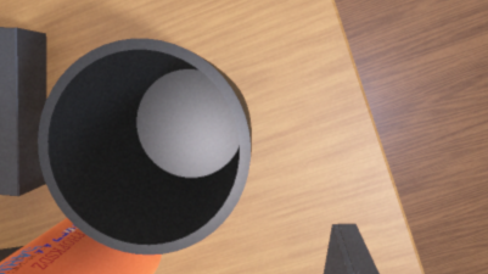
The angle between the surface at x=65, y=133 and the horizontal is 88 deg.
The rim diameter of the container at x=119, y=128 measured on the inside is 3.2in.
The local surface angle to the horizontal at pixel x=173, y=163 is 0 deg.
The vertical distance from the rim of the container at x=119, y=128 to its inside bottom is 3.6in.
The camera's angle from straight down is 9 deg.
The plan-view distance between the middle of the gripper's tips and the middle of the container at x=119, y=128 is 1.1in.
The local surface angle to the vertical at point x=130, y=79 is 4 deg.
